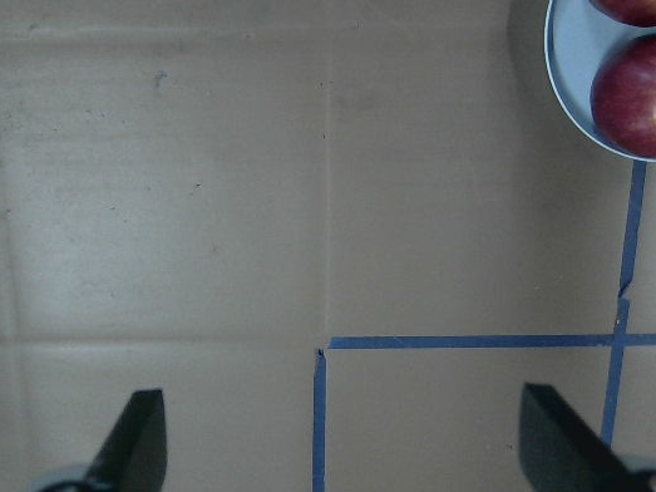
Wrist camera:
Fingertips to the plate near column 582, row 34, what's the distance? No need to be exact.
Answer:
349 millimetres
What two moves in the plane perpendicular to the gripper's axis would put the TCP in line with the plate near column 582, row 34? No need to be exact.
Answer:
186 millimetres to the right; 138 millimetres up
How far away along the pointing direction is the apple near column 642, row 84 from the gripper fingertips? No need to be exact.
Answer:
210 millimetres
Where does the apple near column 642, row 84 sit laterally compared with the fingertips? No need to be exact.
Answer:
200 millimetres to the right
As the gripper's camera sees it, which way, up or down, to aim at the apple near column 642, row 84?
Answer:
up
